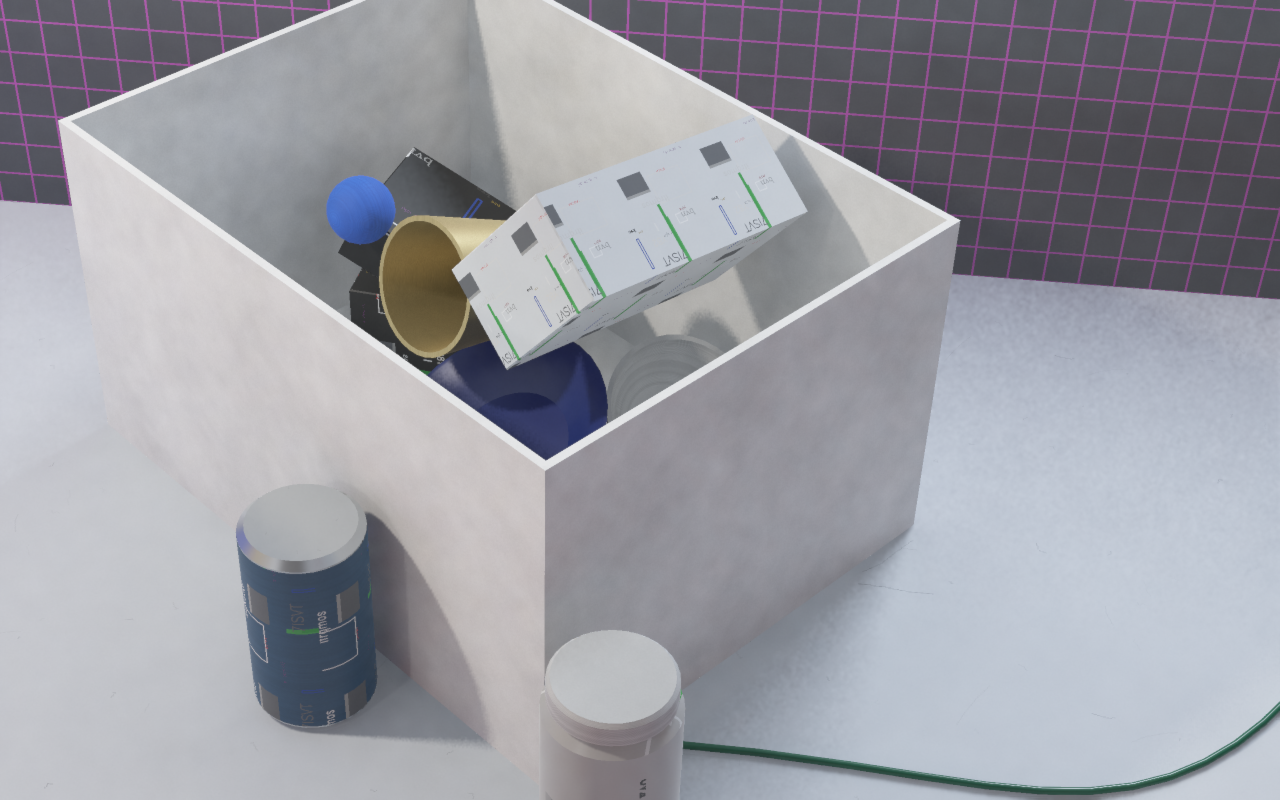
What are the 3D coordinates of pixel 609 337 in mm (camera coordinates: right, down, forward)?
(-20, -41, 1400)

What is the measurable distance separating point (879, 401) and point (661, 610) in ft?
0.569

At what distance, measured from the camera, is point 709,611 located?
1141 millimetres

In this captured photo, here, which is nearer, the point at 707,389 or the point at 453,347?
the point at 707,389

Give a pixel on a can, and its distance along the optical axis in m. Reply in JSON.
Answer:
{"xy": [308, 604], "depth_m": 1.070}

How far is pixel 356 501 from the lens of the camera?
1.118m

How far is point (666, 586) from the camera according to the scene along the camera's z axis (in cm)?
109.5

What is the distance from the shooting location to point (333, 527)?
3.529 feet

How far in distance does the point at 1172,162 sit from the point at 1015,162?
0.119 metres

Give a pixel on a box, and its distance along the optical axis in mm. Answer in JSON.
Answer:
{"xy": [627, 239], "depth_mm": 1096}

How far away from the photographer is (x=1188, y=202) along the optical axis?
1.658 m

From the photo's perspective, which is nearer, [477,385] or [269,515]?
[269,515]

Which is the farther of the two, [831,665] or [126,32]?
[126,32]

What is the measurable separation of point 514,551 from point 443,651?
0.411 ft

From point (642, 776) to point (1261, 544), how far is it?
477mm

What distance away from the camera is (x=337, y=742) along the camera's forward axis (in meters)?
1.125

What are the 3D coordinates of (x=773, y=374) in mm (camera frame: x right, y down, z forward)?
(67, -13, 1070)

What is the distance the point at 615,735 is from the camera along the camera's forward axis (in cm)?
96.1

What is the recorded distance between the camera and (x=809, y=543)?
3.894 ft
